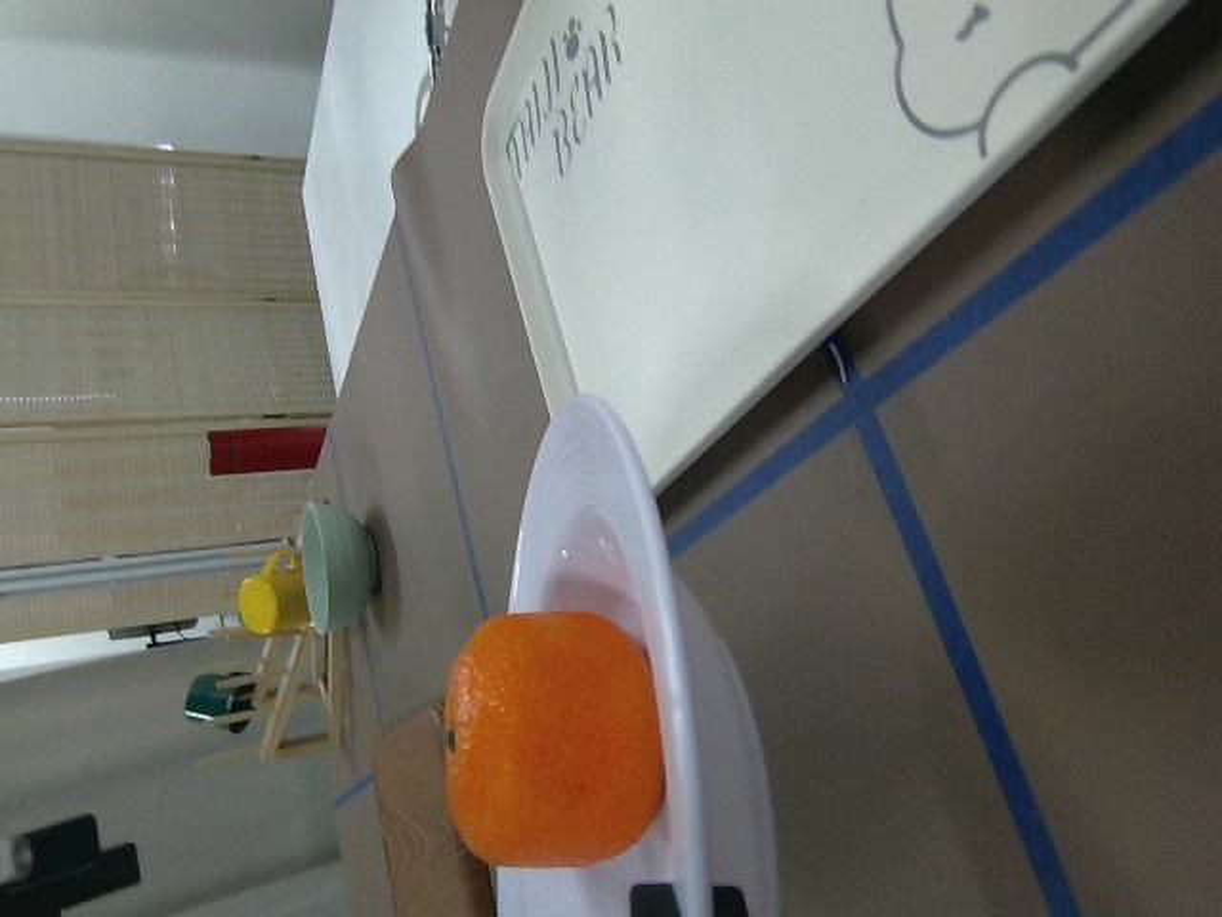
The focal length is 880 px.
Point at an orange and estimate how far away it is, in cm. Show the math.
Pixel: (554, 740)
Endpoints: (554, 612), (554, 864)
Apparent size = 864 - 612 = 252 px
Real size ≈ 5.4 cm
Depth = focal length × real size / apparent size = 880 × 5.4 / 252 = 18.9 cm
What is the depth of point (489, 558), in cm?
60.5
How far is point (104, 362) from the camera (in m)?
1.928
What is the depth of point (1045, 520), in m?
0.231
